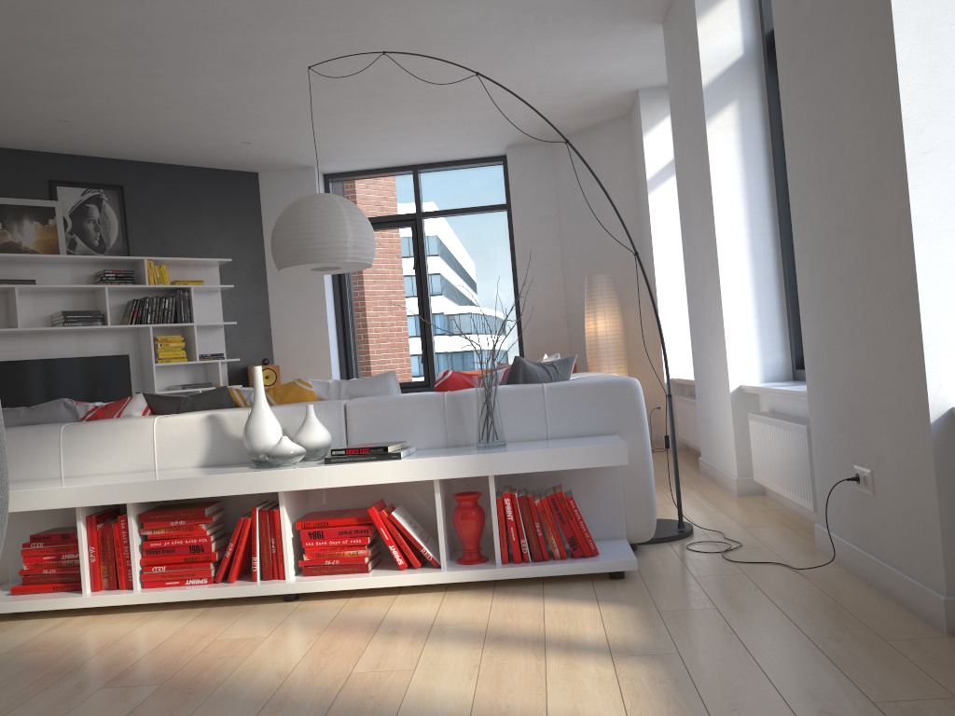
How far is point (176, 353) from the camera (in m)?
7.564
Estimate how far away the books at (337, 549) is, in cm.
323.2
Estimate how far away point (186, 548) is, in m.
3.270
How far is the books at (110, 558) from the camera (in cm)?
329.6
